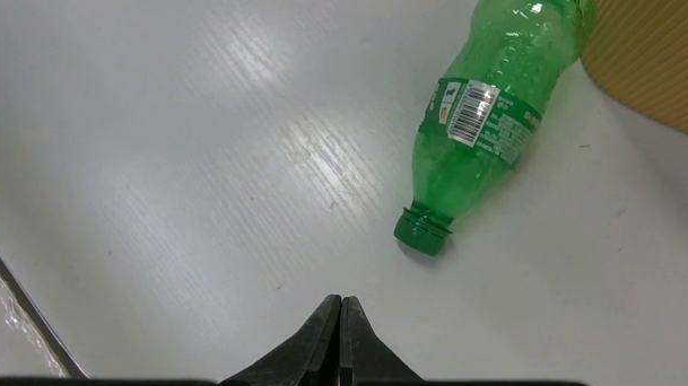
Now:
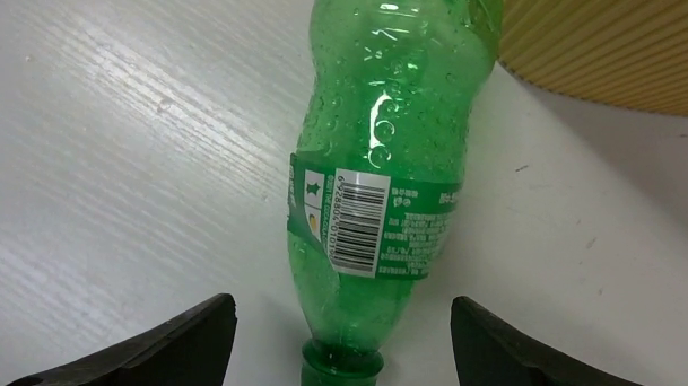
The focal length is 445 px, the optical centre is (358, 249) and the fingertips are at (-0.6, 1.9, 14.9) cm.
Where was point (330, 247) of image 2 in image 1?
[451, 124]
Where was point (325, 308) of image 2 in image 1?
[433, 169]
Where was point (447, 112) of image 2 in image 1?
[544, 65]
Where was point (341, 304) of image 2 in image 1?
[444, 168]
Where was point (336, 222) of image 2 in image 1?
[459, 110]
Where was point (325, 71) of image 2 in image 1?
[479, 30]
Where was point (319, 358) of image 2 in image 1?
[416, 210]
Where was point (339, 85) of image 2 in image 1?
[485, 36]
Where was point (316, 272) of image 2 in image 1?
[433, 150]
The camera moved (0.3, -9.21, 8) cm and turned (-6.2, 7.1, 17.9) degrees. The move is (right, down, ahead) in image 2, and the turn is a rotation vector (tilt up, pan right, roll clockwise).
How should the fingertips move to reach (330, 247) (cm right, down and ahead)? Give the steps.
Same point in image 1: (451, 124)
Lens distortion: small
Without the rotation = (451, 124) rotated by (6.2, -7.1, -17.9) degrees = (347, 58)
Disparity in y = 58 - 247 = -189 px
Pixels from centre = 58 - 249 = -191 px
Depth = (focal length · move down - pixels from centre · move ahead) / disparity = (445 · (-9.21) - (-191) · 8) / (-189) = (-4098.45 - (-1528)) / (-189) = -2570.45 / (-189) = 13.6 cm
Right of the camera = (x - centre x) · depth / focal length = (330 - 358) · 13.6 / 445 = -0.9 cm
Down from the camera = (y - centre y) · depth / focal length = (247 - 249) · 13.6 / 445 = -0.1 cm
From the fingertips = (right, down, depth) - fingertips = (-0.9, -0.1, 13.6) - (-0.6, 1.9, 14.9) = (-0.3, -2.0, -1.3) cm
Between the fingers? no
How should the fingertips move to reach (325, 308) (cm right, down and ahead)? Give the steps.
Same point in image 1: (433, 169)
Lens distortion: small
Without the rotation = (433, 169) rotated by (6.2, -7.1, -17.9) degrees = (343, 109)
Disparity in y = 109 - 308 = -199 px
Pixels from centre = 109 - 249 = -140 px
Depth = (focal length · move down - pixels from centre · move ahead) / disparity = (445 · (-9.21) - (-140) · 8) / (-199) = (-4098.45 - (-1120)) / (-199) = -2978.45 / (-199) = 15.0 cm
Right of the camera = (x - centre x) · depth / focal length = (325 - 358) · 15.0 / 445 = -1.1 cm
Down from the camera = (y - centre y) · depth / focal length = (308 - 249) · 15.0 / 445 = 2.0 cm
From the fingertips = (right, down, depth) - fingertips = (-1.1, 2.0, 15.0) - (-0.6, 1.9, 14.9) = (-0.5, 0.1, 0.1) cm
Between the fingers? yes
